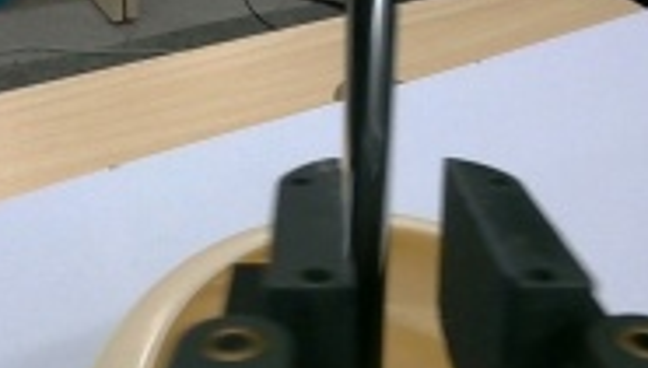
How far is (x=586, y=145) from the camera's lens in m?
0.356

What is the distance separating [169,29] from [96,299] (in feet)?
4.973

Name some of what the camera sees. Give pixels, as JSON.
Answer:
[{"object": "thin black stick", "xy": [373, 103]}]

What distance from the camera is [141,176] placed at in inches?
11.79

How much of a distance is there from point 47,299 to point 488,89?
0.236 metres

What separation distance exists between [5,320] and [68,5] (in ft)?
5.307

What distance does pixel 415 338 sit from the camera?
0.569 ft

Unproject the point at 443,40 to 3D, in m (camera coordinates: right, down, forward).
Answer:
(0.072, -0.086, 0.455)

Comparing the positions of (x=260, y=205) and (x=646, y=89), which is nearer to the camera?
(x=260, y=205)

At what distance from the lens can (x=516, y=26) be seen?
477 millimetres

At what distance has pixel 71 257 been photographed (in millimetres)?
263

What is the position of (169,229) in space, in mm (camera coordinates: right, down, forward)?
(-56, 17, 278)

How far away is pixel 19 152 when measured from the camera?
13.13 inches

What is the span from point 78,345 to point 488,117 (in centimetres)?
21.6

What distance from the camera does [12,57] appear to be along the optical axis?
1.545 metres

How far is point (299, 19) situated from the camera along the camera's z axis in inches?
69.54

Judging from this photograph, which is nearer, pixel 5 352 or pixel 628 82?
pixel 5 352

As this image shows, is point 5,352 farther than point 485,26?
No
